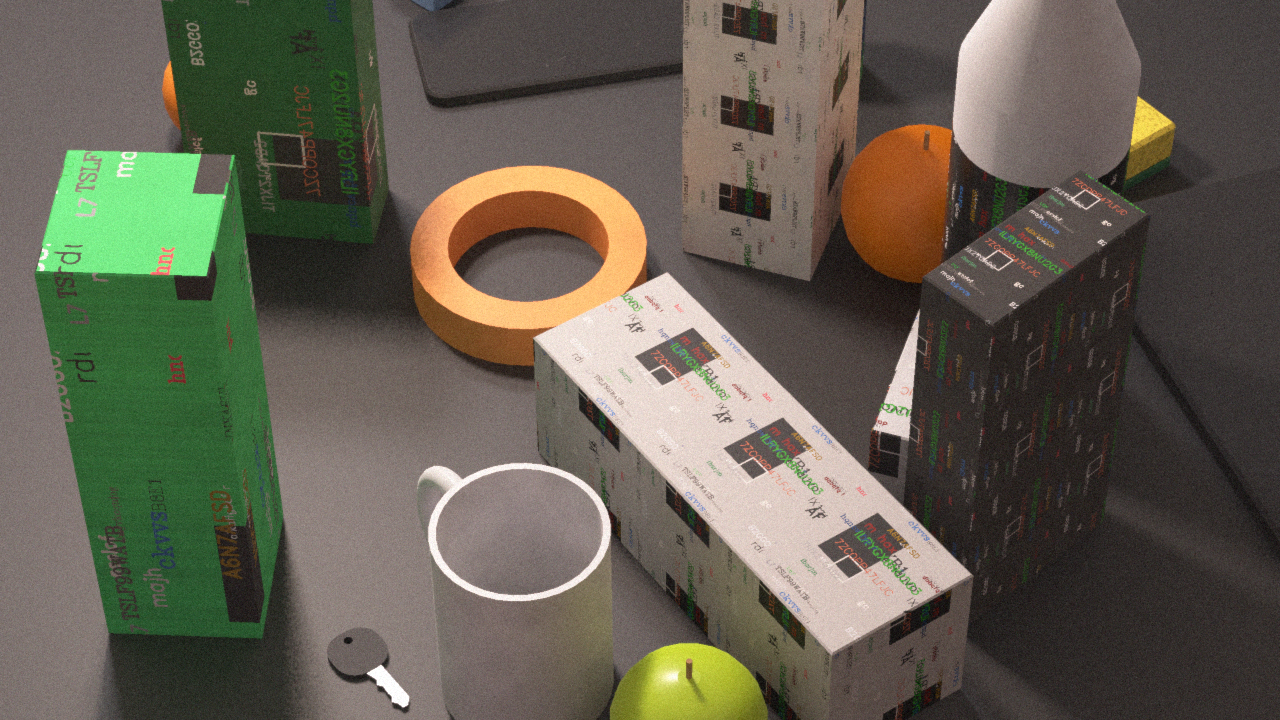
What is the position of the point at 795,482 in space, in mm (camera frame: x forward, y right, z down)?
(1262, 64, 51)

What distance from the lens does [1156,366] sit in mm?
1406

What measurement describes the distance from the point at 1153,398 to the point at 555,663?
1.102 feet

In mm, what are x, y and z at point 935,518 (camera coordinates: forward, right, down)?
(1269, 123, 66)

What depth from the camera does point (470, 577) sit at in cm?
127.5

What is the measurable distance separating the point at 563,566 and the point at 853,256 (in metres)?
0.266

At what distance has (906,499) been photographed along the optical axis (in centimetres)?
127.9

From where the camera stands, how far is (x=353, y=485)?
1.362 m

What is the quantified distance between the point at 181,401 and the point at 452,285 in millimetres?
244

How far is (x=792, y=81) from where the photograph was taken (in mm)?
1366

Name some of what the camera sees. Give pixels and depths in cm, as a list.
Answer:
- box [163, 389]: 119.2 cm
- mug [519, 554]: 127.8 cm

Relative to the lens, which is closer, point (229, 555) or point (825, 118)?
point (229, 555)

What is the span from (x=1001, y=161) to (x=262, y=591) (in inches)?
14.21

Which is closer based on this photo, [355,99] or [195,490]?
[195,490]

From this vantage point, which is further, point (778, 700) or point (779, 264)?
point (779, 264)

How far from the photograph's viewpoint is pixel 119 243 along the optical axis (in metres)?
1.159

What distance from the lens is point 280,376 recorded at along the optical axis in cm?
140.9

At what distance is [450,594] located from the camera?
120.7cm
